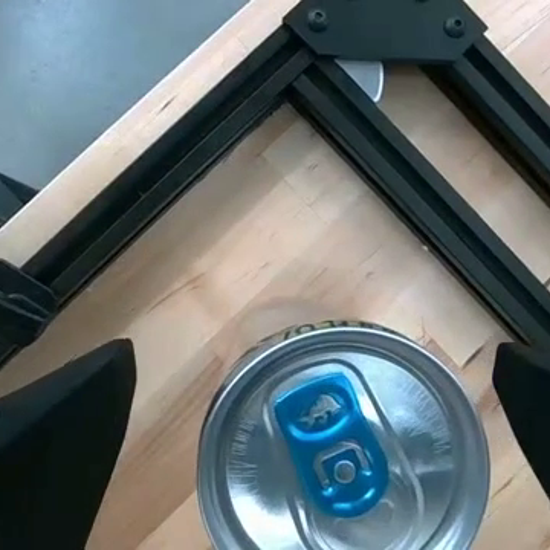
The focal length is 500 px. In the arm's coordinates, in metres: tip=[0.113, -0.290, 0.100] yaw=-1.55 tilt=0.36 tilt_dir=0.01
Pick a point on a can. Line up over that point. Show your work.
Can: pixel (341, 443)
Going straight down, the gripper lands at: (329, 358)
Error right in the image ≈ 0.000 m
Error up in the image ≈ -0.012 m
Image right, in the arm's axes = (cos(yaw), sin(yaw)) = (cos(-1.55), sin(-1.55)) = (0.021, -1.000)
Image up, in the arm's axes = (-sin(yaw), cos(yaw)) = (1.000, 0.021)
Move = error right × image right + error up × image up = 0.000 × (0.021, -1.000) + (-0.012) × (1.000, 0.021) = (-0.012, 0.000) m
Goal = tip + move = (0.113, -0.290) + (-0.012, 0.000) = (0.101, -0.290) m
Distance to move = √((-0.012)² + 0.000²) = 0.012 m
Lined up to begin with (within 0.02 m)? 0.012 < 0.02, so yes
